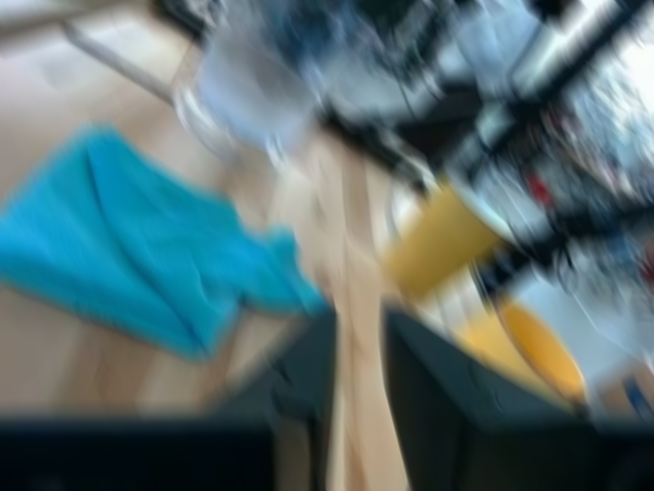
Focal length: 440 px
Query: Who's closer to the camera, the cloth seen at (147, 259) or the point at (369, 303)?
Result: cloth seen at (147, 259)
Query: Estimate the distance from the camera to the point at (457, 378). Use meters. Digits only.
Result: 0.069
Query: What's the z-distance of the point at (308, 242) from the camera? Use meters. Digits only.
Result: 0.441
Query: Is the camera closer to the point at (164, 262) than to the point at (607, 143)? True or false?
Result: True
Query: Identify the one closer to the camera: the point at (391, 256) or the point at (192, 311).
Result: point at (192, 311)
